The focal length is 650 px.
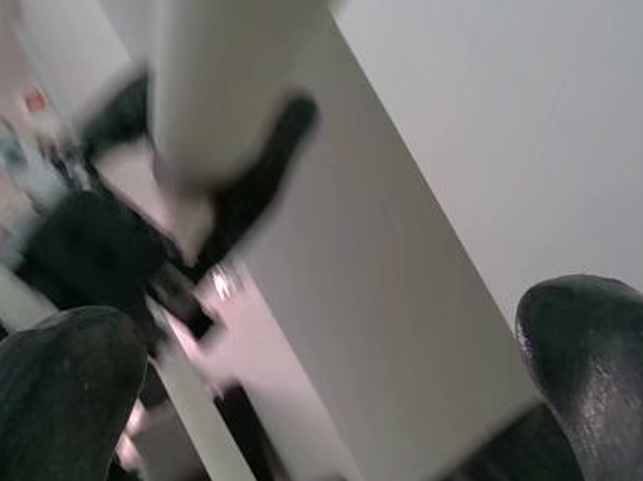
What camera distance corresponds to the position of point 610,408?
0.258ft

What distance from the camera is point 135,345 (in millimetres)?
94

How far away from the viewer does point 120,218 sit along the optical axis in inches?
7.86

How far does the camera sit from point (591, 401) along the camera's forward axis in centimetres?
8.2

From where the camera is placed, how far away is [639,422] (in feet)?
0.243

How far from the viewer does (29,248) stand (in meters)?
0.188

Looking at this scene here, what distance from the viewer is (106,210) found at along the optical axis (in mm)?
199

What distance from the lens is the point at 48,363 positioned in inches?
2.88

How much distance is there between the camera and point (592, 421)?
8.1 cm
